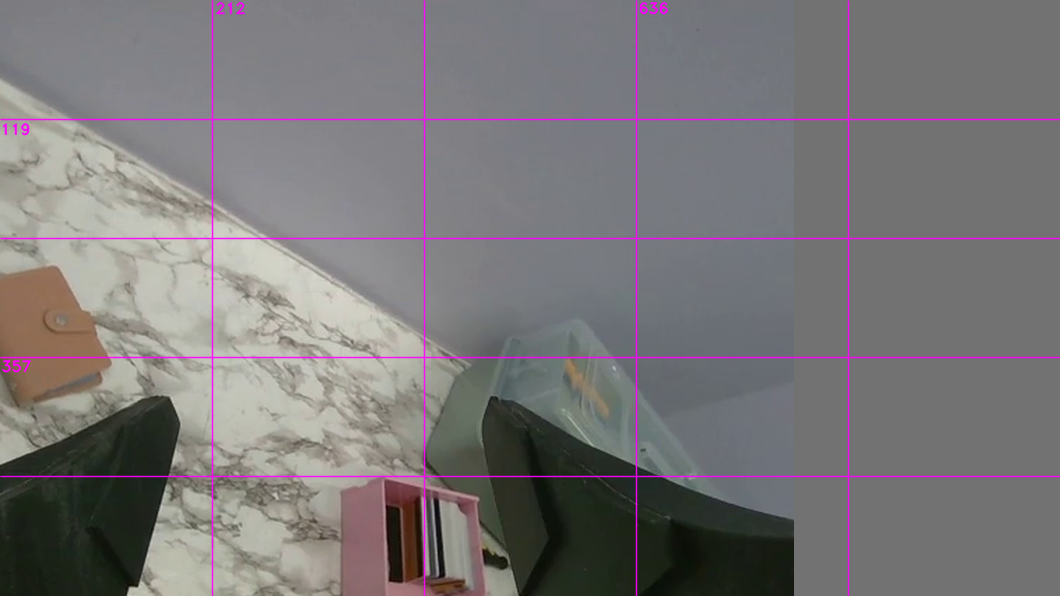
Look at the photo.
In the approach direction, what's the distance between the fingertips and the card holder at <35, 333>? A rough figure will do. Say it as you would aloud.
twenty-two centimetres
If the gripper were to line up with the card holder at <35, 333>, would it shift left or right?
left
